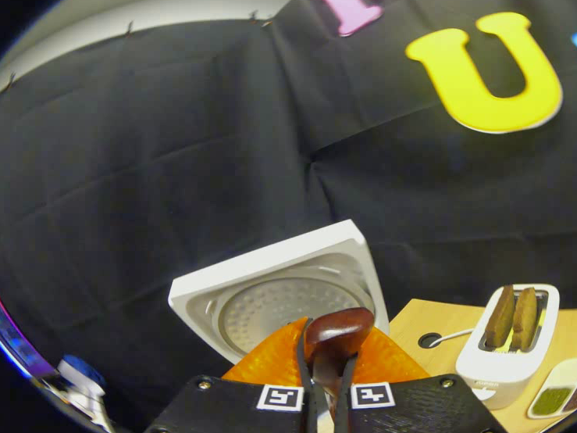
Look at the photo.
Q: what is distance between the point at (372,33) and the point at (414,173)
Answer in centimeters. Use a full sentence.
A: Measured point to point, the point at (372,33) and the point at (414,173) are 42.6 cm apart.
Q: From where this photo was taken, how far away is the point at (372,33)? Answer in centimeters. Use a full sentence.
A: Along the camera's viewing axis, the point at (372,33) is 44.2 cm out.
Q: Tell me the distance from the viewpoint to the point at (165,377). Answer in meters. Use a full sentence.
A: The estimated depth of the point at (165,377) from the camera is 0.590 m.
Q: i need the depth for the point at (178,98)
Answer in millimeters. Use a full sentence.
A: The range from the camera to the point at (178,98) is 662 mm.
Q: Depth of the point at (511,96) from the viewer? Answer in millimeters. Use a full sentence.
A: The camera is separated from the point at (511,96) by 264 mm.
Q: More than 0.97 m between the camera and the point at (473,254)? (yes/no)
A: no
